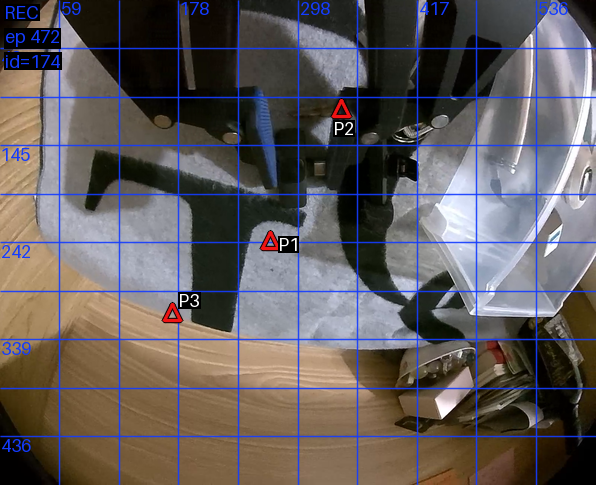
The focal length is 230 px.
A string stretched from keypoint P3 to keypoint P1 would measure 13 cm.
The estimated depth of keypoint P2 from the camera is 7 cm.
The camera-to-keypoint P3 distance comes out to 19 cm.
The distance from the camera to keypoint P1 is 15 cm.
